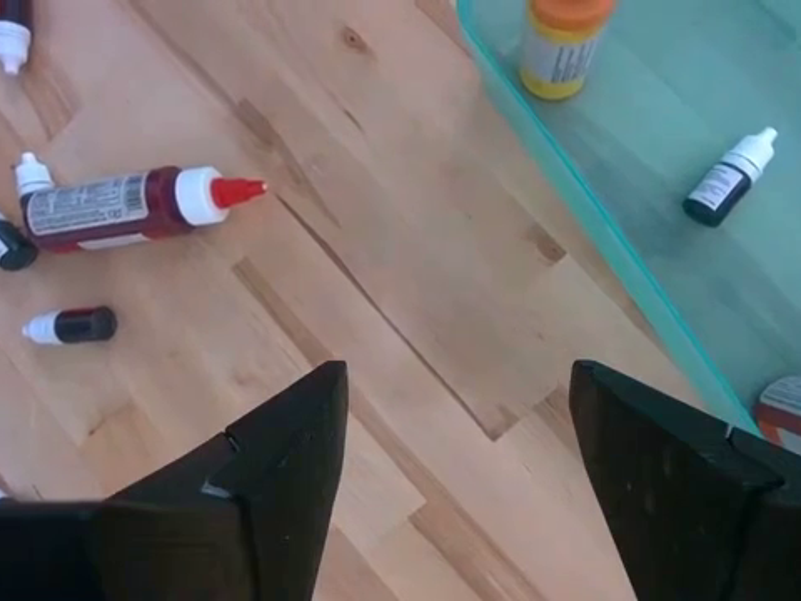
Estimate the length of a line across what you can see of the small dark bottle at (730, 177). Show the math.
Physical size: about 5.6 cm
Opposite edges: (695, 219), (773, 129)
Size in the image = sqrt((773 - 695)^2 + (219 - 129)^2) = 119 px
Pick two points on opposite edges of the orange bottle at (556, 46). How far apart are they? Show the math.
Physical size: about 2.8 cm
Opposite edges: (524, 41), (593, 52)
Size in the image = sqrt((593 - 524)^2 + (52 - 41)^2) = 70 px
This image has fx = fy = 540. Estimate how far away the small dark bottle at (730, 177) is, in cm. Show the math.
Depth = focal length * physical size / size in the image = 540 * 5.6 / 119 = 25.4 cm
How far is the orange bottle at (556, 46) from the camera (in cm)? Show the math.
Depth = focal length * physical size / size in the image = 540 * 2.8 / 70 = 21.6 cm
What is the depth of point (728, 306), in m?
0.251
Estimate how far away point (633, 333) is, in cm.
25.7
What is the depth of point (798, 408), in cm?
21.0
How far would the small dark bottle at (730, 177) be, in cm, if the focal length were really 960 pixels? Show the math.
Depth = focal length * physical size / size in the image = 960 * 5.6 / 119 = 45.2 cm
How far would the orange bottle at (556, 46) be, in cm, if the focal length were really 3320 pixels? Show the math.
Depth = focal length * physical size / size in the image = 3320 * 2.8 / 70 = 132.8 cm
